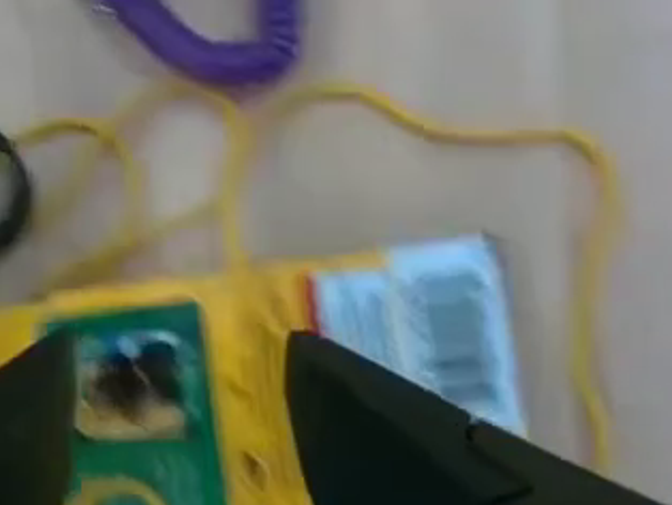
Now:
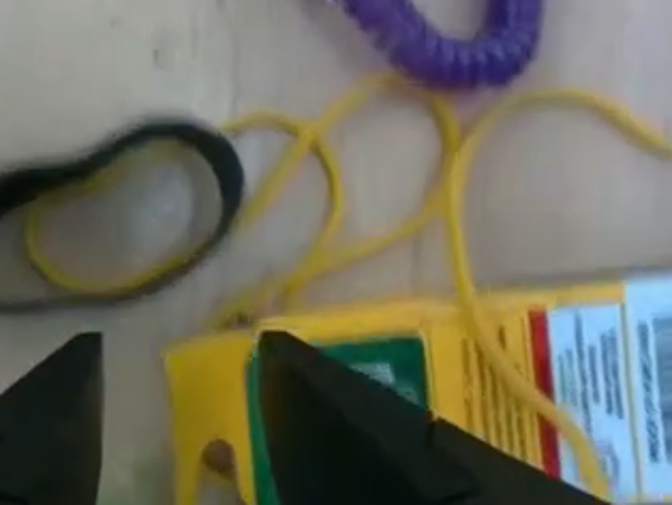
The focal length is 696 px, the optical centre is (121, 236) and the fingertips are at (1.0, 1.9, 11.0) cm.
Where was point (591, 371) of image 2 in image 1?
[362, 330]
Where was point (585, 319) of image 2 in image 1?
[353, 284]
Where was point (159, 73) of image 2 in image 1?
out of view
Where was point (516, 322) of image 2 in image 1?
[288, 288]
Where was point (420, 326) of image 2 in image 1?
[198, 294]
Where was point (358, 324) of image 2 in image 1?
[142, 294]
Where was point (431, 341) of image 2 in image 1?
[209, 307]
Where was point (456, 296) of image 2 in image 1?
[231, 267]
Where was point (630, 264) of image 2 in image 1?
[399, 235]
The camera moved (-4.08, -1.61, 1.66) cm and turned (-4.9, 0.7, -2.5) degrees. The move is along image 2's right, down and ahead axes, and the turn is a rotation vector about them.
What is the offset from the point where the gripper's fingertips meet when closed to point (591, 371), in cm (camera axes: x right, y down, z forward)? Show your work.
Same point in image 1: (362, 330)
Lens distortion: small
With the camera's turn undone = (362, 330) rotated by (4.9, -0.7, 2.5) degrees = (348, 280)
Disparity in x = 348 - 591 = -243 px
Pixels from centre = 348 - 121 = 227 px
Depth = (focal length × move right - pixels from centre × move ahead) / disparity = (696 × (-4.08) - 227 × 1.66) / (-243) = (-2839.68 - 376.82) / (-243) = -3216.5 / (-243) = 13.2 cm
Right of the camera = (x - centre x) × depth / focal length = (591 - 121) × 13.2 / 696 = 8.9 cm
Down from the camera = (y - centre y) × depth / focal length = (371 - 236) × 13.2 / 696 = 2.6 cm
From the fingertips = (right, down, depth) - fingertips = (8.9, 2.6, 13.2) - (1.0, 1.9, 11.0) = (7.9, 0.7, 2.2) cm
Would closing now pinch that exact spot? no
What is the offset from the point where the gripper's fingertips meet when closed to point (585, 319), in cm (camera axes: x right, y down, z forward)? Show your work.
Same point in image 1: (353, 284)
Lens distortion: small
With the camera's turn undone = (353, 284) rotated by (4.9, -0.7, 2.5) degrees = (342, 234)
Disparity in x = 342 - 585 = -243 px
Pixels from centre = 342 - 121 = 221 px
Depth = (focal length × move right - pixels from centre × move ahead) / disparity = (696 × (-4.08) - 221 × 1.66) / (-243) = (-2839.68 - 366.86) / (-243) = -3206.54 / (-243) = 13.2 cm
Right of the camera = (x - centre x) × depth / focal length = (585 - 121) × 13.2 / 696 = 8.8 cm
Down from the camera = (y - centre y) × depth / focal length = (319 - 236) × 13.2 / 696 = 1.6 cm
From the fingertips = (right, down, depth) - fingertips = (8.8, 1.6, 13.2) - (1.0, 1.9, 11.0) = (7.8, -0.3, 2.2) cm
Would closing now pinch that exact spot? no
